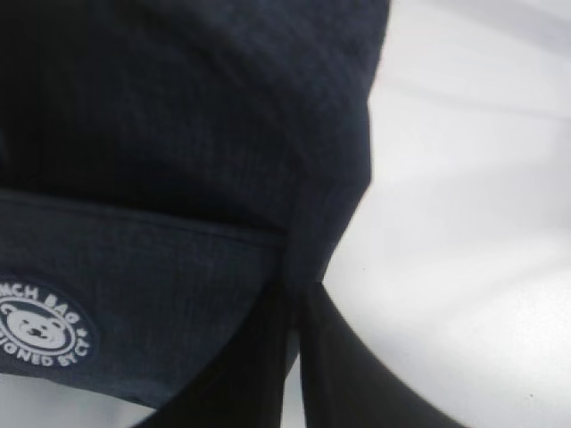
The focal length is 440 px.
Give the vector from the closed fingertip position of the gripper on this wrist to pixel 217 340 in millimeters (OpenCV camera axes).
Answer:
(-23, 7, 11)

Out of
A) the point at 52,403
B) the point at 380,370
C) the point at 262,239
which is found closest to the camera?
the point at 380,370

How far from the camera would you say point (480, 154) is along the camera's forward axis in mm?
306

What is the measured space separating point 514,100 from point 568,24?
0.154 metres

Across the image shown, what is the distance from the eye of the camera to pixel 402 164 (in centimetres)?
28.8

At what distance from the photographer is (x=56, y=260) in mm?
123

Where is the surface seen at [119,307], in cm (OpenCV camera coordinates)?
(-4.9, 3.2, 13.0)

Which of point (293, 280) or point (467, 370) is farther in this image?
point (467, 370)

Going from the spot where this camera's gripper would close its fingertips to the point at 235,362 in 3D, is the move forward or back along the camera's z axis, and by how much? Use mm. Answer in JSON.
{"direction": "back", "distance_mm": 41}

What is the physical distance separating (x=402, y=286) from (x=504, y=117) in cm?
17.5

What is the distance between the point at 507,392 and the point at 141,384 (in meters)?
0.175

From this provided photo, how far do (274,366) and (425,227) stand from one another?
8.04 inches

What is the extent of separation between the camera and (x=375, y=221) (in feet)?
0.851

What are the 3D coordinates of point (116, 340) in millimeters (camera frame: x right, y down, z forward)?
(-52, 44, 137)

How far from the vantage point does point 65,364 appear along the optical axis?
14.6 cm

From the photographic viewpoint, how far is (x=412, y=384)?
21.2 cm

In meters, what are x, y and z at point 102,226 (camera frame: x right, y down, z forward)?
(-0.048, 0.007, 0.116)

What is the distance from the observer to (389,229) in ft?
0.848

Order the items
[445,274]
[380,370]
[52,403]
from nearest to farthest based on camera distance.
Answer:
[380,370] < [52,403] < [445,274]

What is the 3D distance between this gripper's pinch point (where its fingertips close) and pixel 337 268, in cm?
12.1

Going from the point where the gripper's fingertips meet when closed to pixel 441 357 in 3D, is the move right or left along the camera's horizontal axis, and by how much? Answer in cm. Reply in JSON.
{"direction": "right", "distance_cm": 7.5}

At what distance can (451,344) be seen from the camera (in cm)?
22.7

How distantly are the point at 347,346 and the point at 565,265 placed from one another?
241 mm

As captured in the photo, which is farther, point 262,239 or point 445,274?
point 445,274

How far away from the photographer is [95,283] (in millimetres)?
126

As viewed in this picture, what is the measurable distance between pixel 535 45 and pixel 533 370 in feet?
0.967

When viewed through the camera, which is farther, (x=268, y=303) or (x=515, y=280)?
(x=515, y=280)
